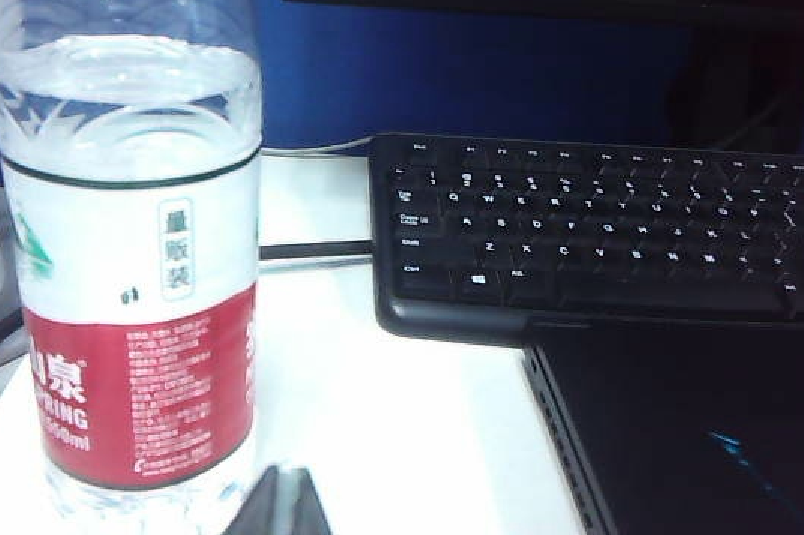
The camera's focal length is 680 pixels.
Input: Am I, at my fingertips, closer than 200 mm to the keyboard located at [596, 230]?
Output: no
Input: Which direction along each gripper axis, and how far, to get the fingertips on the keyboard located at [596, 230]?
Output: right 135 mm, down 109 mm and forward 245 mm
